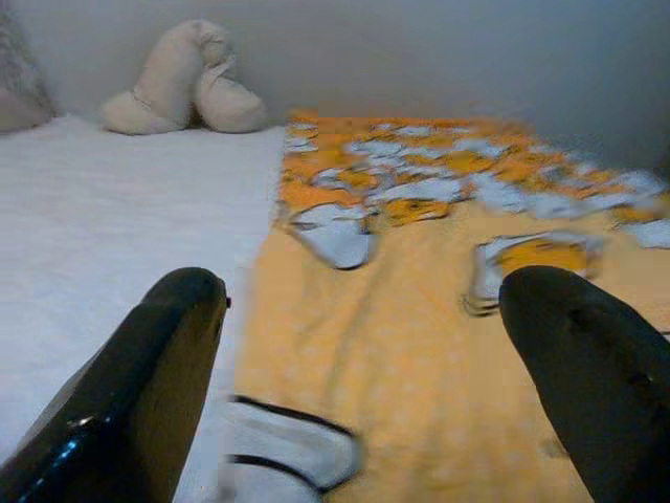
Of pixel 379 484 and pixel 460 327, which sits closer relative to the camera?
pixel 379 484

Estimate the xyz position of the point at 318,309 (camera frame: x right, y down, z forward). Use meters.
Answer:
(-0.014, 0.060, 0.425)

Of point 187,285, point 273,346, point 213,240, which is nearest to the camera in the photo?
point 187,285

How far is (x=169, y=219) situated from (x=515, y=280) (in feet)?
2.13

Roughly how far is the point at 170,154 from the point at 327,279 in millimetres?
719

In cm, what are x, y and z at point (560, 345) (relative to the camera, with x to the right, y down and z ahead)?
(4.3, 1.8, 8.1)

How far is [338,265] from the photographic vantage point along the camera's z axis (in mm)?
497

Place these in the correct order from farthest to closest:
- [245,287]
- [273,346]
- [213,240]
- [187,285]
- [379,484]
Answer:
[213,240]
[245,287]
[273,346]
[379,484]
[187,285]

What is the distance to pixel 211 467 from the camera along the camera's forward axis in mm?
323

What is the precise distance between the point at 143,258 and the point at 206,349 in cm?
51.4

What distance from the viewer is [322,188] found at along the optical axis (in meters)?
0.78

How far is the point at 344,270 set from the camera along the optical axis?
49.8 centimetres

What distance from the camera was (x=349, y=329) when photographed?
1.346 ft

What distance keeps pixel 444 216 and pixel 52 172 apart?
78.3 centimetres

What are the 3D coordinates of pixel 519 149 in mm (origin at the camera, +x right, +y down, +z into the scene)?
(487, -261, 1114)

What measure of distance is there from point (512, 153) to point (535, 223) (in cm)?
48.4

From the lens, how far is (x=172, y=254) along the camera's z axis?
1.874ft

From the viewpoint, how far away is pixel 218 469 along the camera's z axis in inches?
12.67

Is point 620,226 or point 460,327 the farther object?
point 620,226

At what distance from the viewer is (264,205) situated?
0.73m

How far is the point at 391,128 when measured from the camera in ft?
4.31

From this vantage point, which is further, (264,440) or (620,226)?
(620,226)

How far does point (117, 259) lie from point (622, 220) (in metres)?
0.75
